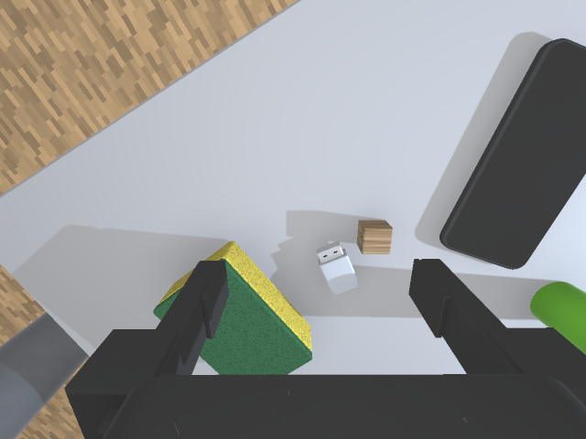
measured distance the cube located at (374, 237) to the sponge located at (251, 322): 4.0 inches
the plug located at (337, 268) distance from viewpoint: 8.1 inches
range to the sponge located at (251, 322): 7.6 inches
closer one (the cube located at (374, 237), the spot at (21, 323)): The cube located at (374, 237)
the spot at (200, 190) z-depth: 8.0 inches
